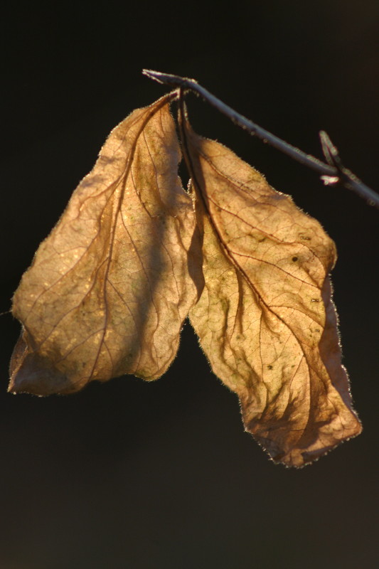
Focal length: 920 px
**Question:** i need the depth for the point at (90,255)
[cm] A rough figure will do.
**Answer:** 18 cm

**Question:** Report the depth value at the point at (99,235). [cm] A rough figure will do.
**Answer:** 18 cm

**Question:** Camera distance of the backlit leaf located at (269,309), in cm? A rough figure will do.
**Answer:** 19 cm

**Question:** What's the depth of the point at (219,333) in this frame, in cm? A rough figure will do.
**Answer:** 19 cm

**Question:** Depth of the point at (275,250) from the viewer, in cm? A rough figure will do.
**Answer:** 18 cm

